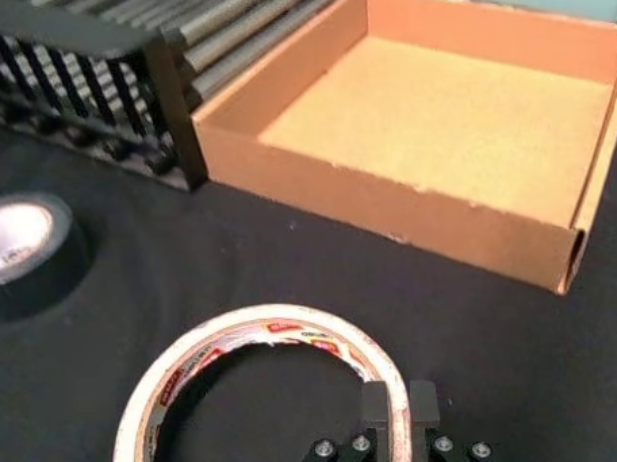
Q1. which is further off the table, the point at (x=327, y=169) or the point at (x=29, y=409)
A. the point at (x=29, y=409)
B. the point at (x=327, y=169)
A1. B

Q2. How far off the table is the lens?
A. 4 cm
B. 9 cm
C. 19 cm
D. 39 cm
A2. C

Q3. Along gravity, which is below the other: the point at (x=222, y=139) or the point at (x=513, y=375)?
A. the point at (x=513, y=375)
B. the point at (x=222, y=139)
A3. A

